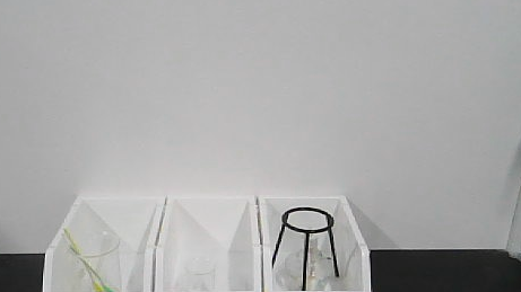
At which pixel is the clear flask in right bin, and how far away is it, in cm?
(310, 267), 89.8 cm
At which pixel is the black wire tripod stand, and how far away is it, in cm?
(307, 219), 98.1 cm
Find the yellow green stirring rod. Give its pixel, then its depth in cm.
(98, 281), 90.3 cm
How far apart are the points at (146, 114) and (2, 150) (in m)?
0.257
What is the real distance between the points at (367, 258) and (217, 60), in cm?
38.8
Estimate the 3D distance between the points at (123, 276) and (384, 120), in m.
0.509
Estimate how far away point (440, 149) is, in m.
0.952
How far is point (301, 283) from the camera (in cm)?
89.1
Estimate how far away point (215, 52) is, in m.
0.878
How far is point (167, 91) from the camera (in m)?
0.902
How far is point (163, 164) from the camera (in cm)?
95.7
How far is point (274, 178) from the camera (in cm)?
97.0
